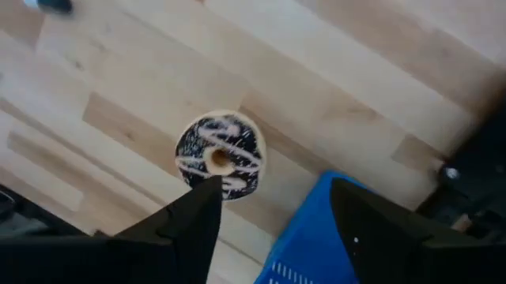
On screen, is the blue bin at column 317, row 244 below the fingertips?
Yes.

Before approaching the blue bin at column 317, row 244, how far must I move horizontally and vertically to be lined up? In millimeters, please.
63 mm to the right / 156 mm down.

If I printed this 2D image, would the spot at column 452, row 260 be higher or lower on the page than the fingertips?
Lower.

